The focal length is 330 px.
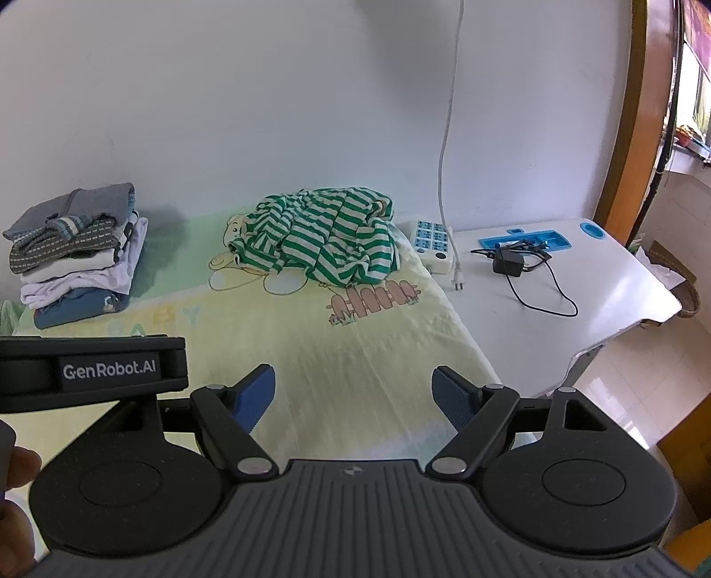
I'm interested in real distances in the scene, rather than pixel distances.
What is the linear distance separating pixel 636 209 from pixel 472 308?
2.857ft

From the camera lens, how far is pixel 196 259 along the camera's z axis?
1.709 feet

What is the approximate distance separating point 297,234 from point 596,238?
0.887m

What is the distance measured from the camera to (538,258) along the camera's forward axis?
716mm

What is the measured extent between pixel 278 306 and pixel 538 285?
0.539m

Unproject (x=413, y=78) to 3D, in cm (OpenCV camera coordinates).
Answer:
(11.5, -43.0, 56.2)

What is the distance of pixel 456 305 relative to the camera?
0.598 metres

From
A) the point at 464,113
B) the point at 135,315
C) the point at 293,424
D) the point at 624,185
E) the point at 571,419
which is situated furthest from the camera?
the point at 624,185

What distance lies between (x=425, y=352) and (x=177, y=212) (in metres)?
0.557

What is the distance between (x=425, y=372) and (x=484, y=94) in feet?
2.054

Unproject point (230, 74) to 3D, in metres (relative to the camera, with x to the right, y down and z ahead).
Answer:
(-0.225, -0.389, 0.467)

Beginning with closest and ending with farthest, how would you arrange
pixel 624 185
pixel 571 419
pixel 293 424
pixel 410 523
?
pixel 410 523, pixel 571 419, pixel 293 424, pixel 624 185

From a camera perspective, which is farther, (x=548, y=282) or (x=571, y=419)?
(x=548, y=282)

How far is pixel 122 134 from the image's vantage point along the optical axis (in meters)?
0.456

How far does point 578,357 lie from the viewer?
0.493 meters

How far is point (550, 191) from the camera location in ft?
2.699

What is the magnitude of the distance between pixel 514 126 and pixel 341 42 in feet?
1.502

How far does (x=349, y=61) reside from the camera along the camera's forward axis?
20.13 inches

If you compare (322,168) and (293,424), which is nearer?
(293,424)

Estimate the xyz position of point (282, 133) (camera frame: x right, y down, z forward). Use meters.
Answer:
(-0.141, -0.305, 0.575)

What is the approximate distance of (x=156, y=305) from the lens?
1.426 feet

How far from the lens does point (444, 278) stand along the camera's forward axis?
0.650 meters

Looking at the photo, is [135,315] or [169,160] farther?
[169,160]
